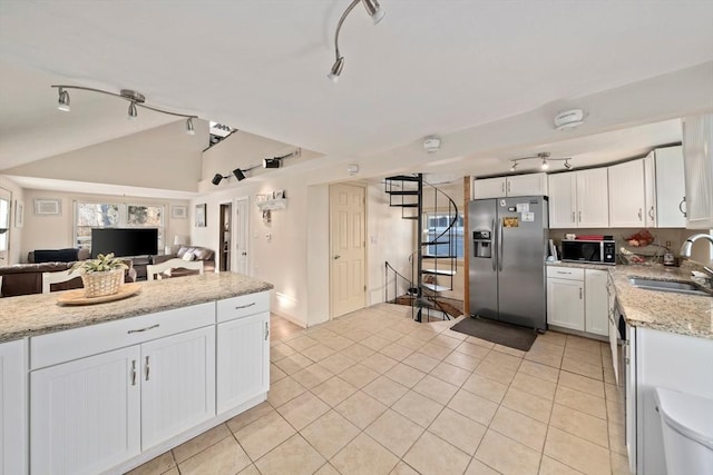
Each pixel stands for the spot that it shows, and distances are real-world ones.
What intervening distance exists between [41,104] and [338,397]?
3399 mm

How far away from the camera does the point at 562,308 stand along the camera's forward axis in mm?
3340

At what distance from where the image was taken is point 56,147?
3701 millimetres

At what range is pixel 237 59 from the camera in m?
1.33

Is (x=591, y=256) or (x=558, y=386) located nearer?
(x=558, y=386)

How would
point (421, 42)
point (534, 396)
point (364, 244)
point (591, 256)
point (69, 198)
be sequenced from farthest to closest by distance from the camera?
point (69, 198)
point (364, 244)
point (591, 256)
point (534, 396)
point (421, 42)

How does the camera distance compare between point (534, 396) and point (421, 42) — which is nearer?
point (421, 42)

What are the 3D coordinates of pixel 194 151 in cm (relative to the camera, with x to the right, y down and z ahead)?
(-397, -210, 636)

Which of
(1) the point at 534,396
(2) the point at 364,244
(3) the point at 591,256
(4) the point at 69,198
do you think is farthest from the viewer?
(4) the point at 69,198

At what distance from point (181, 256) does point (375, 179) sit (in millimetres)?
5471

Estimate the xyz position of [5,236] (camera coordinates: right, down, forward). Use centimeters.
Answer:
(-574, -2, 424)

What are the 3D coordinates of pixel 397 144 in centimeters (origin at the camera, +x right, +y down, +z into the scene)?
(42, -96, 267)

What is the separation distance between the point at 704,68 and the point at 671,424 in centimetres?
180

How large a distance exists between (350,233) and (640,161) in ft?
12.1

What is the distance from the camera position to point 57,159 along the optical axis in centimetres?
463

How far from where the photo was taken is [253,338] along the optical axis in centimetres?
201

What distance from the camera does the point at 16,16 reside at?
1.05 metres

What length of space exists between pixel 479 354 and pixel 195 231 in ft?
24.2

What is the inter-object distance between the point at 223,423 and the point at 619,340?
2829 millimetres

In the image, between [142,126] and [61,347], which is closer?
[61,347]

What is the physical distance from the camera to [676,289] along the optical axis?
2213mm

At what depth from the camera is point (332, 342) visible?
3.21 meters

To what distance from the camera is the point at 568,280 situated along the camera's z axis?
10.8ft
